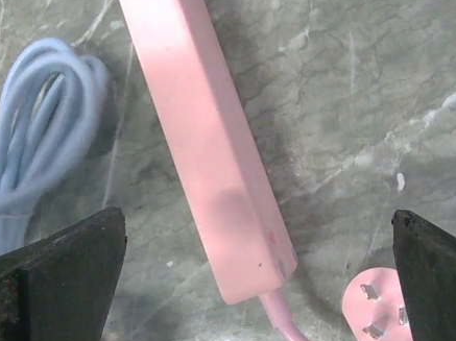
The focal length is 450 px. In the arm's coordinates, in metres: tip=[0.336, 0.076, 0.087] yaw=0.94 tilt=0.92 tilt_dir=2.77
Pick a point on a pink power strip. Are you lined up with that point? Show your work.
Pink power strip: pixel (228, 189)
Going straight down, the gripper lands at: (313, 199)
Error right in the image ~ -0.026 m
Error up in the image ~ 0.007 m
Image right, in the arm's axes = (cos(yaw), sin(yaw)) = (cos(0.94), sin(0.94)) = (0.590, 0.808)
Image up, in the arm's axes = (-sin(yaw), cos(yaw)) = (-0.808, 0.590)
Move = error right * image right + error up * image up = -0.026 * (0.590, 0.808) + 0.007 * (-0.808, 0.590) = (-0.021, -0.017) m
Target = tip + move = (0.336, 0.076) + (-0.021, -0.017) = (0.315, 0.059) m
Distance to move = sqrt((-0.021)**2 + (-0.017)**2) = 0.027 m
Lined up (within 0.02 m)? 0.027 >= 0.02, so no
